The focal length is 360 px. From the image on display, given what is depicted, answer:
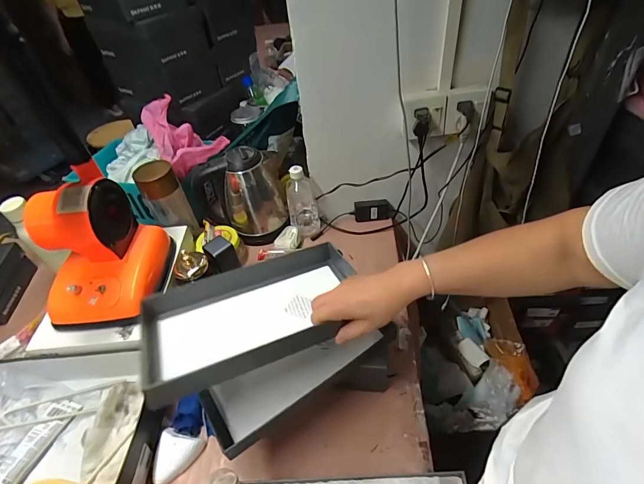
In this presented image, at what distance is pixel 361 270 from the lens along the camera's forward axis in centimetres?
86.0

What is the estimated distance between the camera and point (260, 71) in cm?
112.2

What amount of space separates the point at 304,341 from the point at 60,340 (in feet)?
1.56

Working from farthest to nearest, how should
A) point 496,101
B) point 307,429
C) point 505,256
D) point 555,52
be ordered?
point 496,101 → point 555,52 → point 307,429 → point 505,256

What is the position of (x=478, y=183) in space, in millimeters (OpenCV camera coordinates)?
(367, -137, 854)

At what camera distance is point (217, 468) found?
22.80 inches

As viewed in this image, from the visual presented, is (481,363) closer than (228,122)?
Yes

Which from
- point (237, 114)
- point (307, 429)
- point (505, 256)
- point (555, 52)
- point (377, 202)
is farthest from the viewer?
point (237, 114)

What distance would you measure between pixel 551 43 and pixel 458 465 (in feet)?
2.79

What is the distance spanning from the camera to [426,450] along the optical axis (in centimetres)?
56.5

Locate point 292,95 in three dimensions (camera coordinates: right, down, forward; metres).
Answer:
(-0.064, -0.313, 0.779)

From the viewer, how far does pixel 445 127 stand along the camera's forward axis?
2.522ft

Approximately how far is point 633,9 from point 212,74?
95.4cm

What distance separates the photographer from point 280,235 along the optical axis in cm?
92.0

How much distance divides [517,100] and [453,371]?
2.277 ft

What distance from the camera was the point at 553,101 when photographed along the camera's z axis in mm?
723

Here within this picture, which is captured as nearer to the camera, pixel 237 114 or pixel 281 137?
pixel 281 137

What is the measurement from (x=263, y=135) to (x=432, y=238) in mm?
511

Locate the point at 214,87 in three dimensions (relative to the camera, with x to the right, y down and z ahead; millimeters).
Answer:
(-315, -455, 1075)

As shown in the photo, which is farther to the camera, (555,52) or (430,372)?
(430,372)

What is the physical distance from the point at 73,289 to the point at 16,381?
0.20 meters

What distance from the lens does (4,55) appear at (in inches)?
19.56

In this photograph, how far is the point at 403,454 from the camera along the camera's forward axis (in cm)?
56.3
